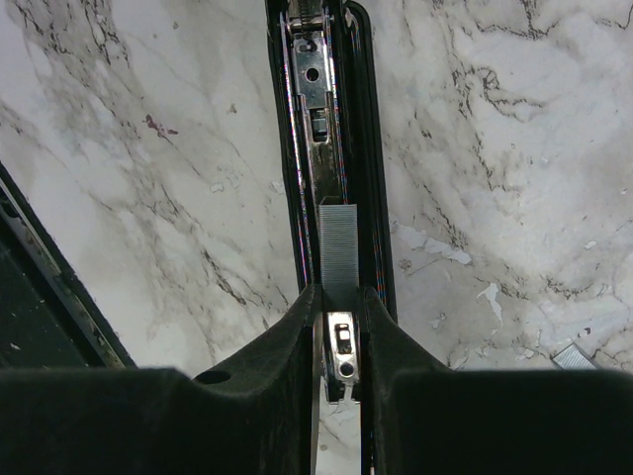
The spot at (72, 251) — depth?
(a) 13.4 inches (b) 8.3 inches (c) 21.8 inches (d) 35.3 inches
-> b
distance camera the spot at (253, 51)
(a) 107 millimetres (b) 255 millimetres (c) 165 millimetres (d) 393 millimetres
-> c
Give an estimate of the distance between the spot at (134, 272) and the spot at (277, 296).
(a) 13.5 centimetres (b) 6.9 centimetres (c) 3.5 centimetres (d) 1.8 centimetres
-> b
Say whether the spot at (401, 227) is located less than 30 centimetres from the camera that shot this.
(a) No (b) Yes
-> b
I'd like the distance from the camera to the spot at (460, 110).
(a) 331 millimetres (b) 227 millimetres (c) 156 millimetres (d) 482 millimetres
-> c
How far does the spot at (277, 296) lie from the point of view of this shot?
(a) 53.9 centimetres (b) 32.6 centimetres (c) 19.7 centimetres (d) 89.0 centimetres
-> c
